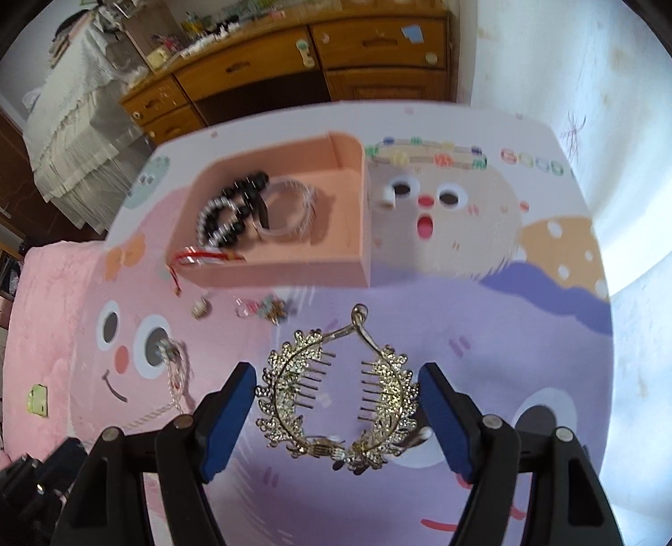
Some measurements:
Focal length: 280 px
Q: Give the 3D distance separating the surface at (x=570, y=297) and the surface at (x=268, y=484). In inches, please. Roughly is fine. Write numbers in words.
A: eleven inches
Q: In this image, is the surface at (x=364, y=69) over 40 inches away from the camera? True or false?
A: false
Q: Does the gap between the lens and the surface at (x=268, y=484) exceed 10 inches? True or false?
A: false
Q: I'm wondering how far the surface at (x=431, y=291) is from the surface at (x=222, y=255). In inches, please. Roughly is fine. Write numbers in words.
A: six inches
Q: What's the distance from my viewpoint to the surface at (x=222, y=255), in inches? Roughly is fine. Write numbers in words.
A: seven inches
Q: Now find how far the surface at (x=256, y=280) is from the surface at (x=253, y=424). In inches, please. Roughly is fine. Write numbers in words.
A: five inches
